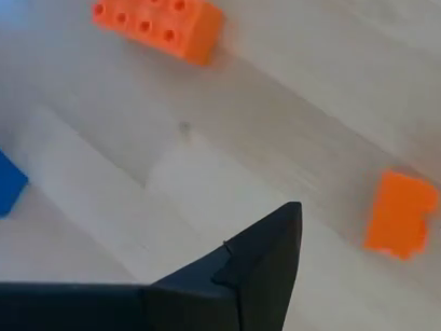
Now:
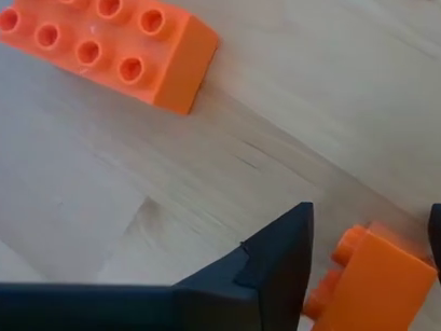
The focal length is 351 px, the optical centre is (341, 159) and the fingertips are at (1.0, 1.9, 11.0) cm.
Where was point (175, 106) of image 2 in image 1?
[197, 60]
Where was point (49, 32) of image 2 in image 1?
[121, 17]
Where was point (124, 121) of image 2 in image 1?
[165, 71]
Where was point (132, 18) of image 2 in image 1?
[168, 6]
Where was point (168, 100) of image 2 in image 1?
[192, 56]
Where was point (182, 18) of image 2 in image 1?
[198, 5]
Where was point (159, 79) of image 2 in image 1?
[185, 43]
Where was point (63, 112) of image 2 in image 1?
[127, 66]
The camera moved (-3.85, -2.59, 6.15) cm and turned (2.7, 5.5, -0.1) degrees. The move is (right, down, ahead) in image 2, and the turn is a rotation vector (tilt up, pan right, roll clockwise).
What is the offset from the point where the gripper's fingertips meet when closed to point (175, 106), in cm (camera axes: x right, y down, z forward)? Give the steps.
Match in image 1: (197, 60)
Lens distortion: small
With the camera's turn undone = (197, 60) rotated by (-2.7, -5.5, 0.1) degrees = (158, 73)
Shift in y = 73 − 106 = -33 px
Pixels from centre = 73 − 159 = -86 px
Depth = (focal length × move down − pixels from centre × move ahead) / shift = (351 × (-2.59) − (-86) × 6.15) / (-33) = (-909.09 − (-528.9)) / (-33) = -380.19 / (-33) = 11.5 cm
Right of the camera = (x − centre x) × depth / focal length = (175 − 341) × 11.5 / 351 = -5.4 cm
Down from the camera = (y − centre y) × depth / focal length = (106 − 159) × 11.5 / 351 = -1.7 cm
Offset = (right, down, depth) − fingertips = (-5.4, -1.7, 11.5) − (1.0, 1.9, 11.0) = (-6.4, -3.6, 0.5) cm
Would closing now pinch that exact spot? no
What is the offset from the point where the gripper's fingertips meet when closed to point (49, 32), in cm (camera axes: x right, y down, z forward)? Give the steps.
Match in image 1: (121, 17)
Lens distortion: small
With the camera's turn undone = (121, 17) rotated by (-2.7, -5.5, 0.1) degrees = (76, 27)
Shift in x = 76 − 49 = 27 px
Pixels from centre = 76 − 341 = -265 px
Depth = (focal length × move right − pixels from centre × move ahead) / shift = (351 × (-3.85) − (-265) × 6.15) / 27 = (-1351.35 − (-1629.75)) / 27 = 278.4 / 27 = 10.3 cm
Right of the camera ≈ -8.7 cm
Down from the camera ≈ -3.8 cm
Offset = (right, down, depth) − fingertips = (-8.7, -3.8, 10.3) − (1.0, 1.9, 11.0) = (-9.7, -5.7, -0.7) cm
Would closing now pinch that exact spot? no
